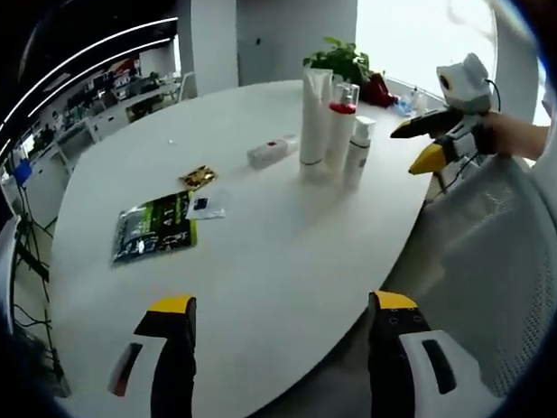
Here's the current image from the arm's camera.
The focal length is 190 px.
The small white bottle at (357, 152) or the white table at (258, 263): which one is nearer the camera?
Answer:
white table
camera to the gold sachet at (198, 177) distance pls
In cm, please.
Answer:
33.8
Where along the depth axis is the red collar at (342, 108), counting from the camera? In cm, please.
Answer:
26.0
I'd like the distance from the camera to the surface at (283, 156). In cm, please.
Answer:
38.0
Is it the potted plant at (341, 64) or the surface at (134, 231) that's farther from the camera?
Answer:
potted plant at (341, 64)
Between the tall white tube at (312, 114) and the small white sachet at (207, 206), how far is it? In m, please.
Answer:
0.211
